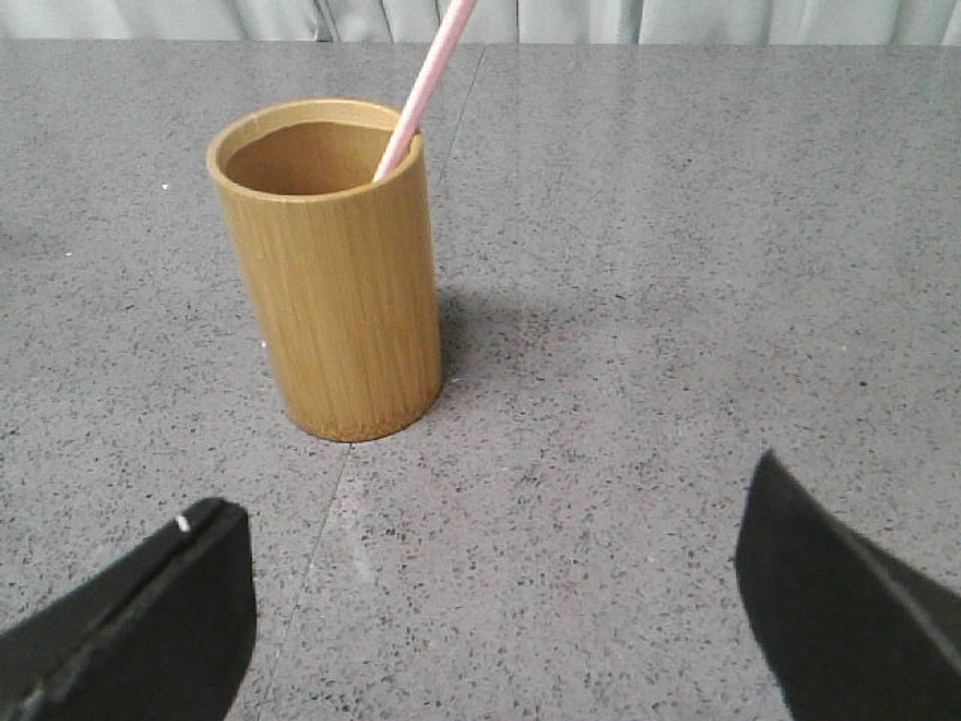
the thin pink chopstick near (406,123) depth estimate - 28.8 centimetres.
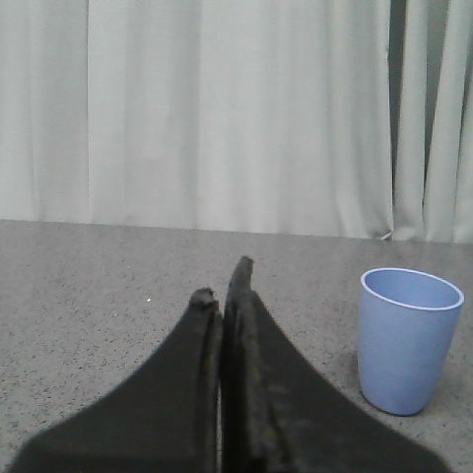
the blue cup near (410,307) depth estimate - 36.2 centimetres.
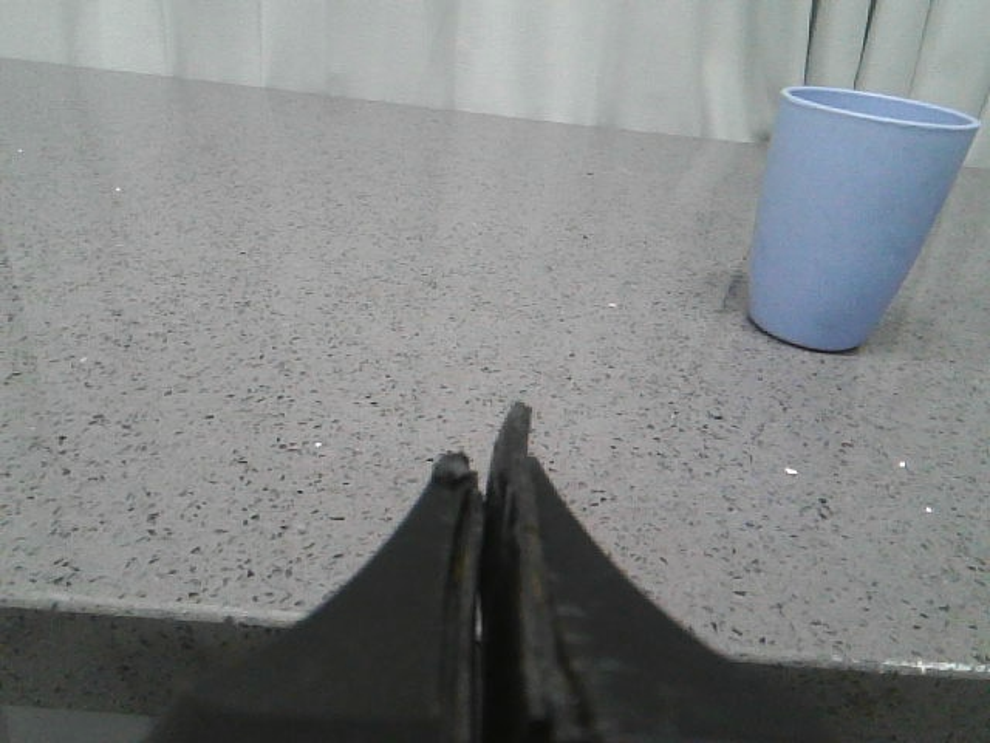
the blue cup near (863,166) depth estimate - 30.1 centimetres.
